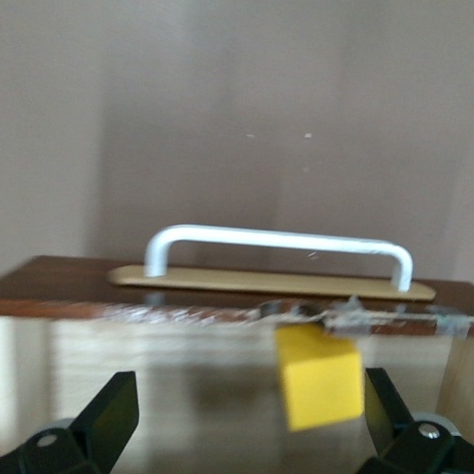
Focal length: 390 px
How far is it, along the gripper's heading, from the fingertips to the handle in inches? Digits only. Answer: 2.5
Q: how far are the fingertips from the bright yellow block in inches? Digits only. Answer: 2.0
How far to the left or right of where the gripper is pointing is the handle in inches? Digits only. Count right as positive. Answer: -2.2
